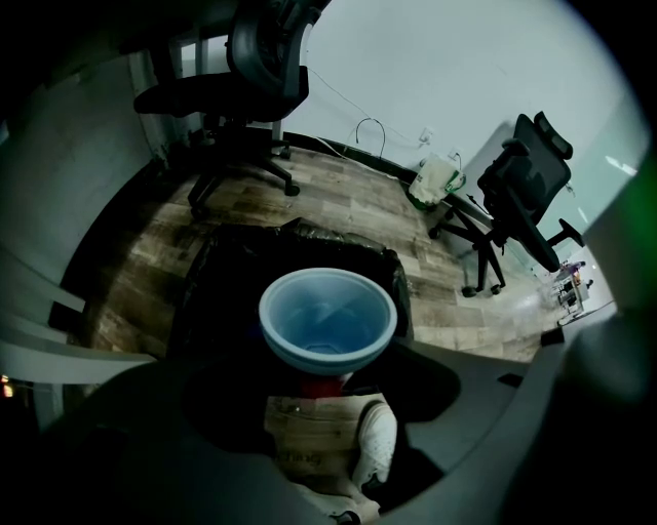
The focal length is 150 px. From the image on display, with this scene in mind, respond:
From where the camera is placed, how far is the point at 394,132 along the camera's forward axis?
76.0cm

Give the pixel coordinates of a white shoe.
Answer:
(375,438)

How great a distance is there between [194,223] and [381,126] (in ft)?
3.652

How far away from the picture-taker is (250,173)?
2.235ft

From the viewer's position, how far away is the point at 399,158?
2.956 feet

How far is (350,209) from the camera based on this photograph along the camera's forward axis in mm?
706

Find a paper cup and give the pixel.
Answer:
(326, 320)

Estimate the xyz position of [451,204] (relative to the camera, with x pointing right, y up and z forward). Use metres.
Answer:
(1.089, 0.503, 1.102)

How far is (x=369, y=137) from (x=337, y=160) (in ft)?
0.839

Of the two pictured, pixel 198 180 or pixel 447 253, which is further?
pixel 447 253

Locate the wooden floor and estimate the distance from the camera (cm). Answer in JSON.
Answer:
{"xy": [338, 195], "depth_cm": 73.7}

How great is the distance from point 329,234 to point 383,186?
2.966ft

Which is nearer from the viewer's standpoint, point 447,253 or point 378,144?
point 447,253

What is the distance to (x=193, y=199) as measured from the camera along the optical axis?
1.450ft

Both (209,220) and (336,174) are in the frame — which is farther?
(336,174)

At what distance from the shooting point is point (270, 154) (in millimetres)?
796

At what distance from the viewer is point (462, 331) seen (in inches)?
20.71

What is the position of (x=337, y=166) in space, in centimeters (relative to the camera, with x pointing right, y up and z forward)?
(6.6, 60.3, 88.9)

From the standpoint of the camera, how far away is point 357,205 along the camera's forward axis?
734 millimetres

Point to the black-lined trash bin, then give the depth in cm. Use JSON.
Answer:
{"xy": [228, 274], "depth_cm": 20.6}

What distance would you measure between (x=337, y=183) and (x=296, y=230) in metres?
0.713
